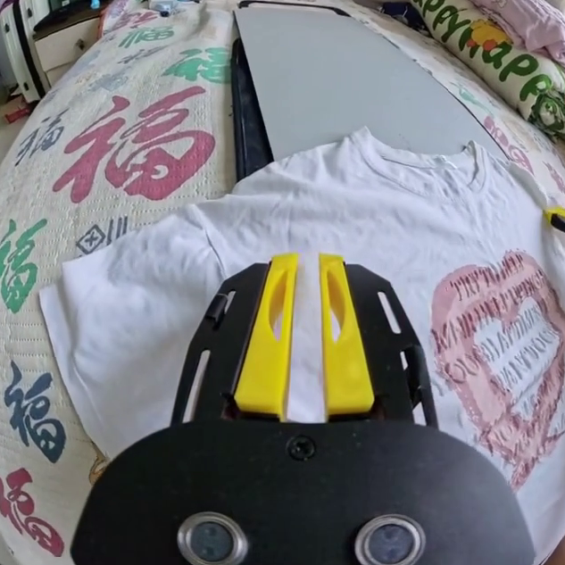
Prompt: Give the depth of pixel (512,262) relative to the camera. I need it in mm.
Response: I'd say 282 mm.

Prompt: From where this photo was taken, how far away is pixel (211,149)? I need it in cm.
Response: I'd say 32.3 cm.

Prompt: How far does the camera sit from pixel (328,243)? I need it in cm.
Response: Somewhere near 26.0 cm.

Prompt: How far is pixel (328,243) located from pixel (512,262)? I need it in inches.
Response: Straight line: 12.0 in.

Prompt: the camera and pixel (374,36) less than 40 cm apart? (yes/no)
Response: No.

